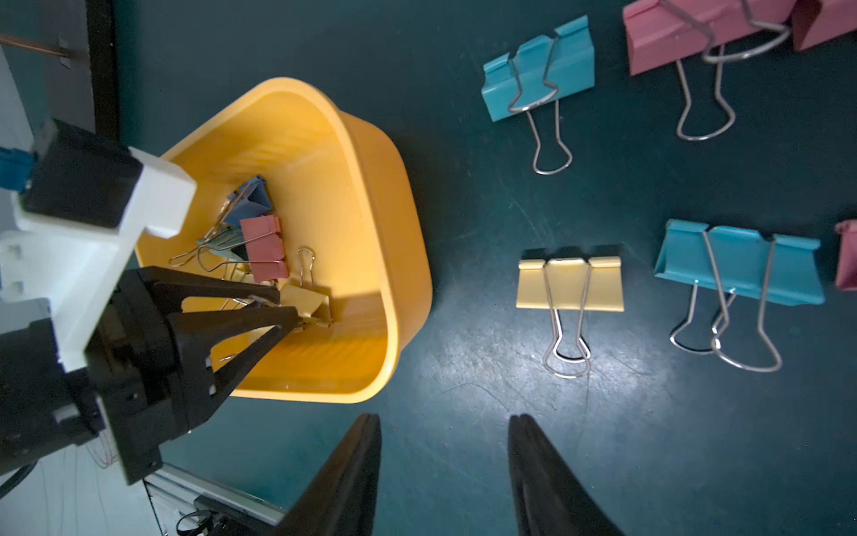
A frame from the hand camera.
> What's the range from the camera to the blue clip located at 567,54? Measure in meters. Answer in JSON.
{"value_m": 0.139}
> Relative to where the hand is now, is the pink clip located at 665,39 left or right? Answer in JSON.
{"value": "right"}
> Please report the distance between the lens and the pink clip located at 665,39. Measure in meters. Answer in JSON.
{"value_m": 0.126}
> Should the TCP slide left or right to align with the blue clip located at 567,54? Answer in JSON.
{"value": "right"}
